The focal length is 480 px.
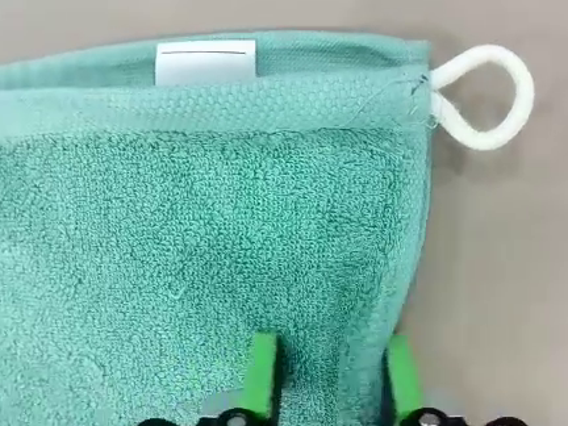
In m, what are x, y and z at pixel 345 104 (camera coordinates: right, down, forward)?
(0.016, -0.029, 0.126)

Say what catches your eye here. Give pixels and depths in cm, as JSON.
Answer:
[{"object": "green towel", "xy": [149, 259], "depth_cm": 14.3}]

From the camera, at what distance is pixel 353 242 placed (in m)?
0.13

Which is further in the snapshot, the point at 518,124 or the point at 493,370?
the point at 493,370

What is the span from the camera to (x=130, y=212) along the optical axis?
142mm

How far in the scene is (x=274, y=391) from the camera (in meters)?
0.12

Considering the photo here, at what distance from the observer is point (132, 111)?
13.6 centimetres

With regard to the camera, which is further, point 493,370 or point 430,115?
point 493,370

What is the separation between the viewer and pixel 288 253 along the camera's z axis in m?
0.14

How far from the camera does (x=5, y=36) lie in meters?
0.15

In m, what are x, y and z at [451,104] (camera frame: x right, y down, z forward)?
(0.047, -0.031, 0.127)

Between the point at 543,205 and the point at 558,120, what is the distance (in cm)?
2.8

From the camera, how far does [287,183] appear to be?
0.13 meters

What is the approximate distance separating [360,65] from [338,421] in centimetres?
10.8

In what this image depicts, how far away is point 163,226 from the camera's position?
0.14 metres

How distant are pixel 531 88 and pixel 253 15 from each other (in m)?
0.09

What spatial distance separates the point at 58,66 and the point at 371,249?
0.12 metres
